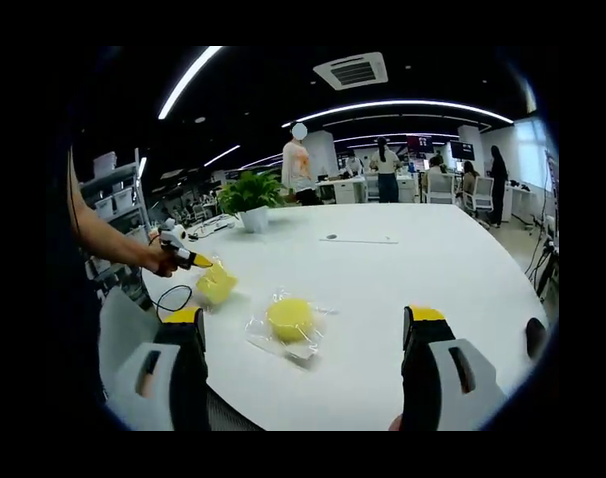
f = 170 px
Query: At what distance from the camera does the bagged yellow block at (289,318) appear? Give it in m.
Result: 0.250 m
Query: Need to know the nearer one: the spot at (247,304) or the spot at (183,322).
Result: The spot at (183,322)
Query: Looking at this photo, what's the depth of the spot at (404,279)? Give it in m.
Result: 0.327 m
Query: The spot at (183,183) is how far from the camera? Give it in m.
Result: 4.666 m
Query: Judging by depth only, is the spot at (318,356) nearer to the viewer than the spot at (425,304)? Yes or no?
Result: Yes
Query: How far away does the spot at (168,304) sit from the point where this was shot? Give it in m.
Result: 0.357 m
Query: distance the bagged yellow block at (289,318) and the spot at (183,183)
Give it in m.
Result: 6.449 m
